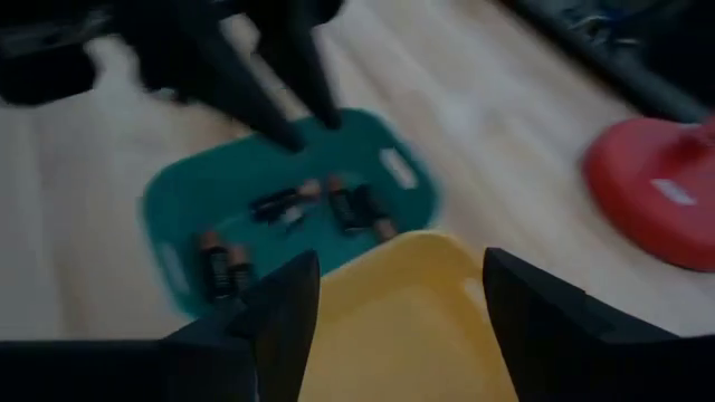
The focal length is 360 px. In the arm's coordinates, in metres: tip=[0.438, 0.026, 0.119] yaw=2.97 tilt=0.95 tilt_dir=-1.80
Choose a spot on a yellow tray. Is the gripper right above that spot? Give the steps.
Yellow tray: at (406, 346)
Where the gripper would land: (361, 352)
Error right in the picture ≈ 0.028 m
Error up in the picture ≈ 0.005 m
Picture right, in the arm's axes = (cos(yaw), sin(yaw)) = (cos(2.97), sin(2.97)) = (-0.985, 0.171)
Picture up, in the arm's axes = (-sin(yaw), cos(yaw)) = (-0.171, -0.985)
Move = error right * picture right + error up * picture up = 0.028 * (-0.985, 0.171) + 0.005 * (-0.171, -0.985) = (-0.028, 0.000) m
Goal = tip + move = (0.438, 0.026) + (-0.028, 0.000) = (0.410, 0.026) m
Length of the move = sqrt((-0.028)^2 + 0.000^2) = 0.028 m
Lined up (within 0.02 m)? 0.028 >= 0.02, so no
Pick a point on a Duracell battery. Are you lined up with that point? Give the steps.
Duracell battery: at (219, 285)
Where the gripper would land: (361, 352)
Error right in the picture ≈ -0.086 m
Error up in the picture ≈ 0.034 m
Picture right, in the arm's axes = (cos(yaw), sin(yaw)) = (cos(2.97), sin(2.97)) = (-0.985, 0.171)
Picture up, in the arm's axes = (-sin(yaw), cos(yaw)) = (-0.171, -0.985)
Move = error right * picture right + error up * picture up = -0.086 * (-0.985, 0.171) + 0.034 * (-0.171, -0.985) = (0.079, -0.048) m
Goal = tip + move = (0.438, 0.026) + (0.079, -0.048) = (0.517, -0.022) m
Length of the move = sqrt(0.079^2 + (-0.048)^2) = 0.092 m
Lined up (within 0.02 m)? 0.092 >= 0.02, so no
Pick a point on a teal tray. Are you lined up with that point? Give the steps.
Teal tray: at (199, 194)
Where the gripper would land: (361, 352)
Error right in the picture ≈ -0.102 m
Error up in the picture ≈ 0.082 m
Picture right, in the arm's axes = (cos(yaw), sin(yaw)) = (cos(2.97), sin(2.97)) = (-0.985, 0.171)
Picture up, in the arm's axes = (-sin(yaw), cos(yaw)) = (-0.171, -0.985)
Move = error right * picture right + error up * picture up = -0.102 * (-0.985, 0.171) + 0.082 * (-0.171, -0.985) = (0.086, -0.098) m
Goal = tip + move = (0.438, 0.026) + (0.086, -0.098) = (0.524, -0.072) m
Length of the move = sqrt(0.086^2 + (-0.098)^2) = 0.130 m
Lined up (within 0.02 m)? 0.130 >= 0.02, so no
